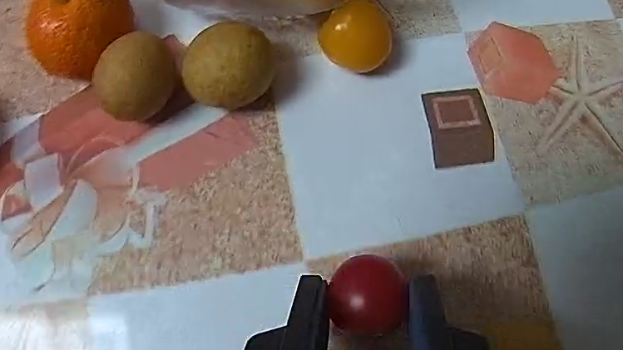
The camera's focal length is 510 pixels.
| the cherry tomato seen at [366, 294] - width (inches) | 0.7 |
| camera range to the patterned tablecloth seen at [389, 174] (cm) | 14.9 |
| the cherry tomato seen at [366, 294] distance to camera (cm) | 11.4 |
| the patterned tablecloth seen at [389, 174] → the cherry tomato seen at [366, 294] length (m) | 0.045 |
